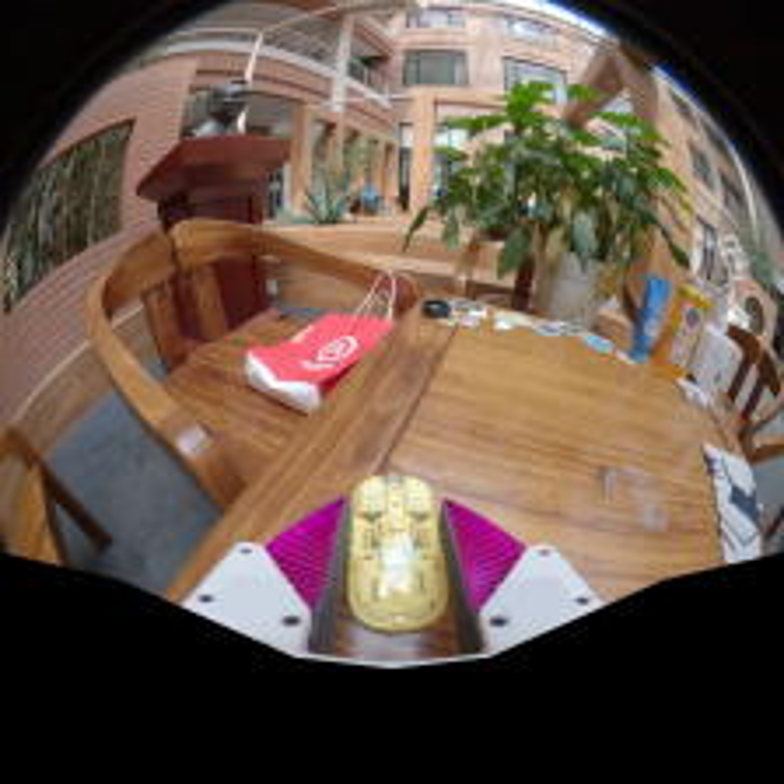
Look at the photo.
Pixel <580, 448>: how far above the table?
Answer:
It's 0 cm up.
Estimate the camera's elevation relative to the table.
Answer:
The camera is at 19 cm.
